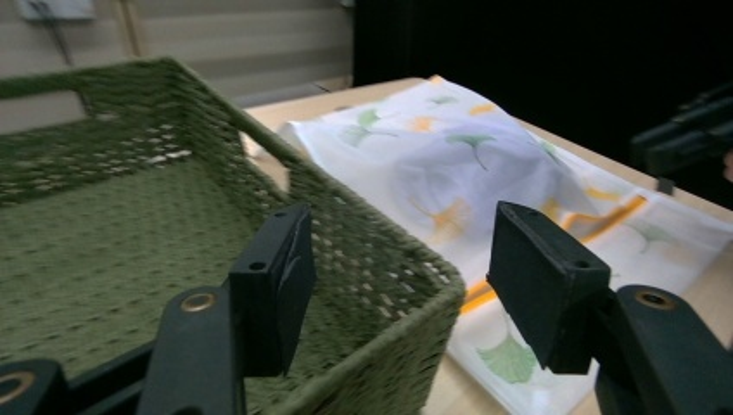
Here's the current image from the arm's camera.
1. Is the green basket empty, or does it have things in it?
It looks empty
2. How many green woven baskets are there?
One
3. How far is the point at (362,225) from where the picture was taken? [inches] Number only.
8.2
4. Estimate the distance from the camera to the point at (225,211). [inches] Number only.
14.2
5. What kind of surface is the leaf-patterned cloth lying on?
It is lying on a light wood-coloured tabletop.
